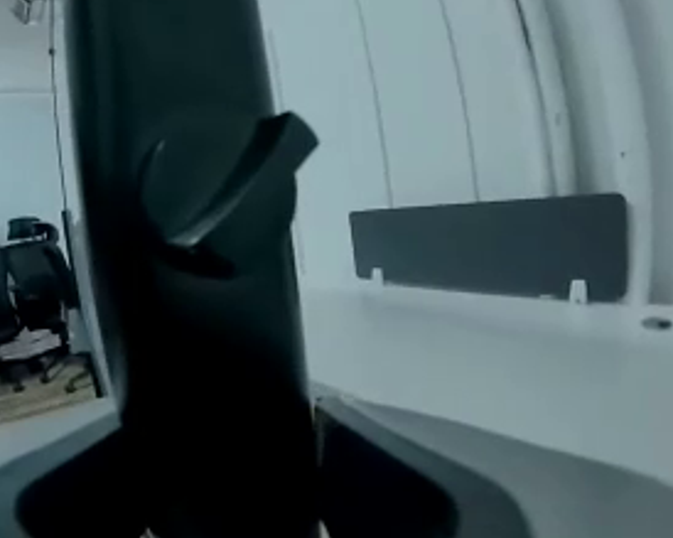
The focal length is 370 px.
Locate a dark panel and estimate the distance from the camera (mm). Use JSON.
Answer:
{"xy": [494, 249], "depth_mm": 966}

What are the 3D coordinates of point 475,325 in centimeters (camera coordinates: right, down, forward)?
(30.3, 12.4, 82.6)

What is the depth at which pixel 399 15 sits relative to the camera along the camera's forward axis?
1.040 m

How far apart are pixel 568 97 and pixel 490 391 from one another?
2.353ft

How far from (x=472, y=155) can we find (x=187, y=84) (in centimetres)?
108.4

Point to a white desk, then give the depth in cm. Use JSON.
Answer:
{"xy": [546, 367], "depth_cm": 61.8}

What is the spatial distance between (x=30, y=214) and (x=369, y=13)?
3.077 meters

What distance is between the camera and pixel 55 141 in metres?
2.528

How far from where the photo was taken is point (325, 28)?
1.230 metres

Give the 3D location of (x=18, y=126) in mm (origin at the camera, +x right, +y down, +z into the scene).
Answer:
(-2700, -1209, 2280)

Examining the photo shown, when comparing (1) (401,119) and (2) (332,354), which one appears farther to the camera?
(1) (401,119)

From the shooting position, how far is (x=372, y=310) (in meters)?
1.046

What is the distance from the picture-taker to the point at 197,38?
0.059 metres

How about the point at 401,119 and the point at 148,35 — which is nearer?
the point at 148,35

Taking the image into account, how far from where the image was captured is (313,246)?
1.526 meters

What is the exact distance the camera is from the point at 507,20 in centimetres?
84.0

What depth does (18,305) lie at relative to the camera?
2018 mm

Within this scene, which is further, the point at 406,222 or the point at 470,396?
the point at 406,222

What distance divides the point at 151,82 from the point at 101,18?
16 mm
